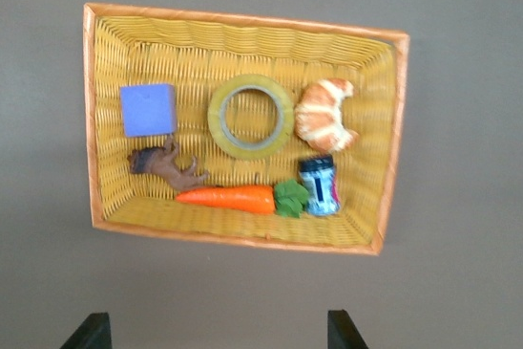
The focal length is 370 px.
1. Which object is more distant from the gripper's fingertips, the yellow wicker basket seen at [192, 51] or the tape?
The yellow wicker basket.
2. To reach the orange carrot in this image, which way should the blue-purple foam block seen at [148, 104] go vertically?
Down.
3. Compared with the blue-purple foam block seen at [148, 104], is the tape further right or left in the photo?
Right.
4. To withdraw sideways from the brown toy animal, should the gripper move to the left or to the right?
Right.
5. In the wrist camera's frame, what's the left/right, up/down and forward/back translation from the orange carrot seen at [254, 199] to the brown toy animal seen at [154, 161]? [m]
Left 0.138 metres, up 0.053 metres, back 0.010 metres.
